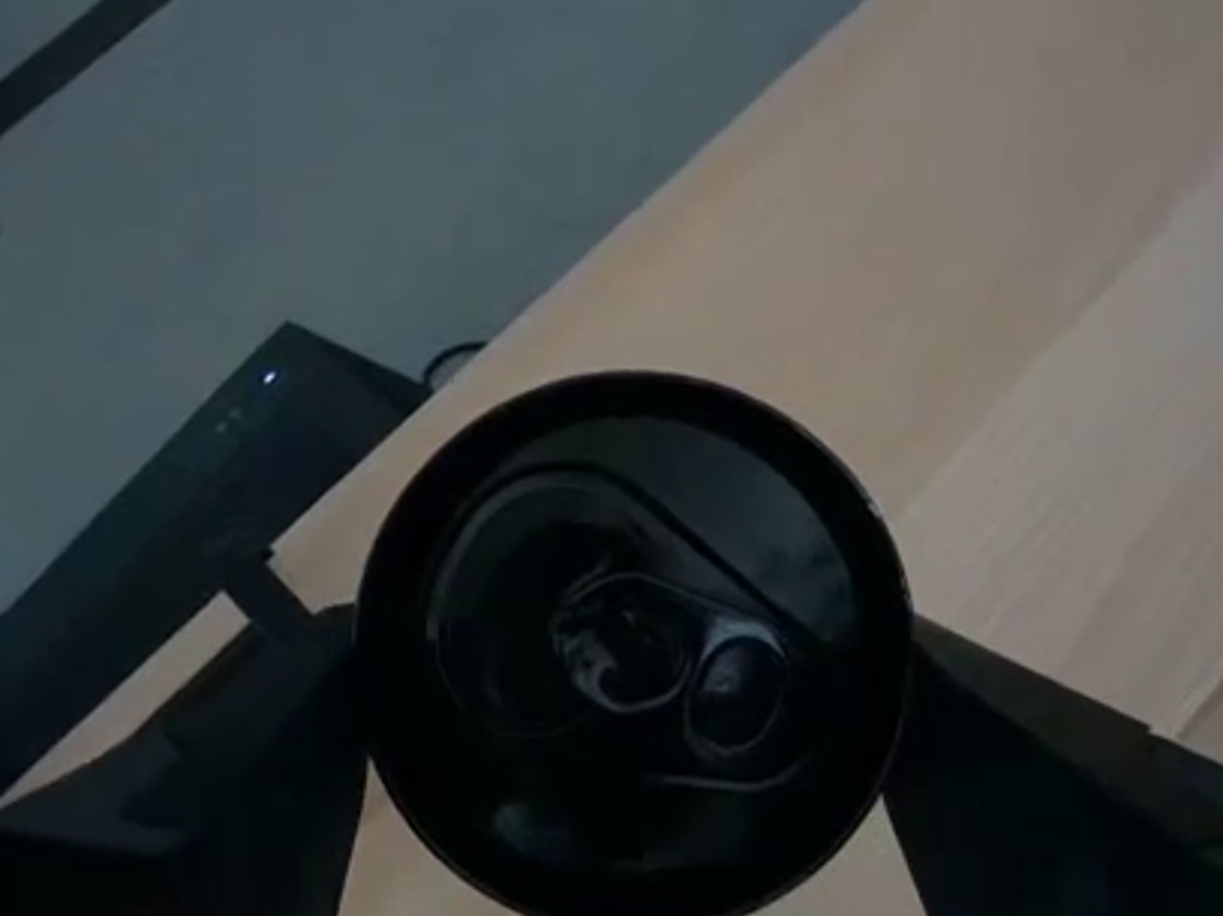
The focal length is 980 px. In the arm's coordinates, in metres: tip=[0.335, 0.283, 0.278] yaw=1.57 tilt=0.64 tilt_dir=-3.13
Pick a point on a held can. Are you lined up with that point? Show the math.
Held can: at (635, 653)
Where the gripper would land, going straight down: (643, 665)
Gap right in the image ≈ -0.002 m
Gap up in the image ≈ 0.000 m
Image right, in the arm's axes = (cos(yaw), sin(yaw)) = (cos(1.57), sin(1.57)) = (0.001, 1.000)
Image up, in the arm's axes = (-sin(yaw), cos(yaw)) = (-1.000, 0.001)
Move = gap right × image right + gap up × image up = -0.002 × (0.001, 1.000) + 0.000 × (-1.000, 0.001) = (0.000, -0.002) m
New position = tip + move = (0.335, 0.283) + (0.000, -0.002) = (0.335, 0.281) m
Length of the move = √(0.000² + (-0.002)²) = 0.002 m
Lined up (within 0.02 m)? 0.002 < 0.02, so yes
